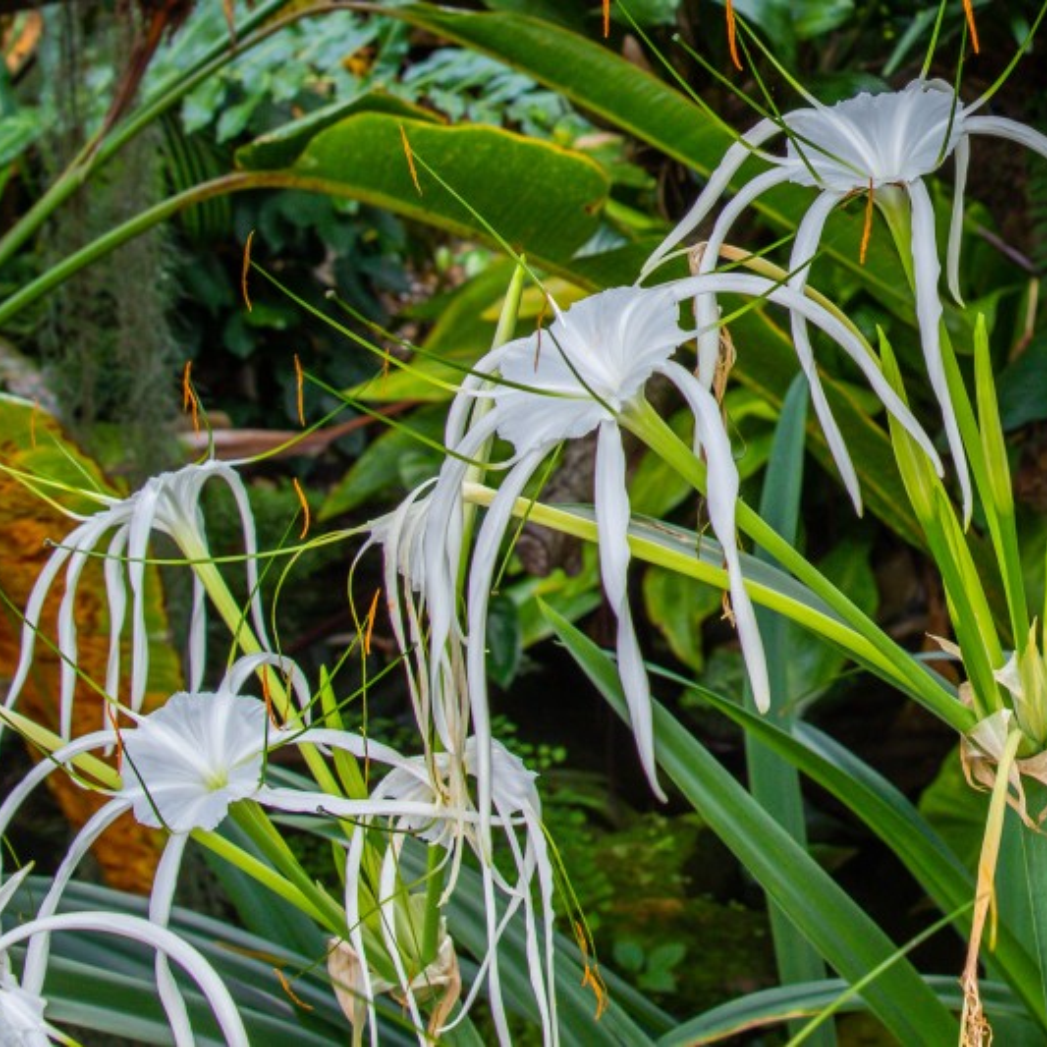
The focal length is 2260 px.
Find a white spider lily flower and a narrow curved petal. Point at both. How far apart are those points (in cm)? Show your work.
White spider lily flower: pixel (584, 403), depth ≈ 55.8 cm
Narrow curved petal: pixel (617, 586), depth ≈ 52.1 cm
Difference across the image ≈ 4.5 cm
Depth difference = 55.8 - 52.1 = 3.7 cm
Distance = √(difference across the image² + depth difference²) = √(4.5² + 3.7²) = 5.8 cm
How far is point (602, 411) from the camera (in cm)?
55.5
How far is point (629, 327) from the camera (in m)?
0.565
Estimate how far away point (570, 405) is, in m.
0.560
